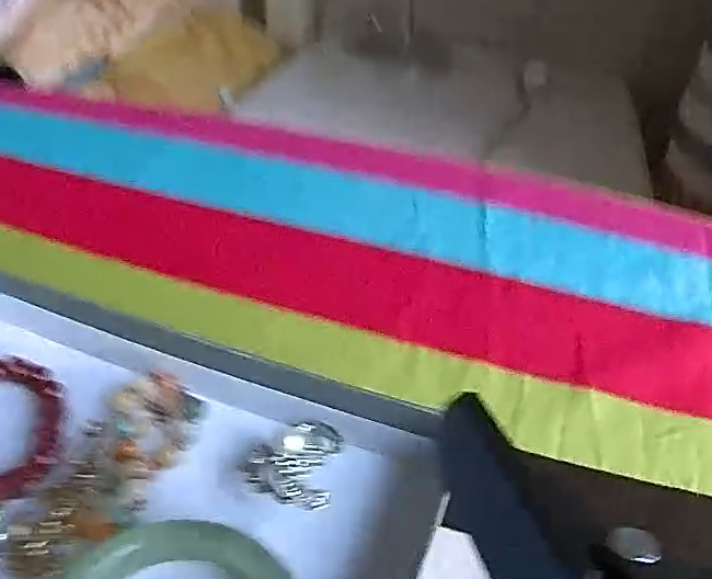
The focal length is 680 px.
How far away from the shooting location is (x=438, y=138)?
2.538ft

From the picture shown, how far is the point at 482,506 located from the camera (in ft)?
0.332

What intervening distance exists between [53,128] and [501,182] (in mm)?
319

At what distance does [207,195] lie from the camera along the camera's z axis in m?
0.391

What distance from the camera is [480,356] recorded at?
0.307 meters

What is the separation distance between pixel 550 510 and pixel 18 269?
0.317m

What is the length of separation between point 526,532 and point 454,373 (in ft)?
0.692

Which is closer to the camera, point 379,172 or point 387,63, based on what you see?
point 379,172

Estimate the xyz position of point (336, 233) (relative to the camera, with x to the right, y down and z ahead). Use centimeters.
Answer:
(-1.0, -3.1, 37.1)

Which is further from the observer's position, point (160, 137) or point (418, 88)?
point (418, 88)

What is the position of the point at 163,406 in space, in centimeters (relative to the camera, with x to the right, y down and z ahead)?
(-7.3, 4.6, 25.0)

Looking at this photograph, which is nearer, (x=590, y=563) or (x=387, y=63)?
(x=590, y=563)

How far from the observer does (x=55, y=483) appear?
0.227 meters

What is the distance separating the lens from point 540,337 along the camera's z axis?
0.319 m

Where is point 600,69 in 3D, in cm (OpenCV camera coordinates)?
(39.8, -32.8, 97.6)

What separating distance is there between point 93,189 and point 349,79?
56.7 centimetres

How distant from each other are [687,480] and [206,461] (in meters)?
0.200

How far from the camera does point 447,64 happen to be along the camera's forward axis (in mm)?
953

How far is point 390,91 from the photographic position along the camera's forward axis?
0.865m

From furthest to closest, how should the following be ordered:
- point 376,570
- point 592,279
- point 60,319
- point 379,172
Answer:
point 379,172 → point 592,279 → point 60,319 → point 376,570

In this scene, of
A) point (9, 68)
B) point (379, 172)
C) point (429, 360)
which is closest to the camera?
point (429, 360)

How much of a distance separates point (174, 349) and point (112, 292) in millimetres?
78

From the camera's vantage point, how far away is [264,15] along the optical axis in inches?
41.21
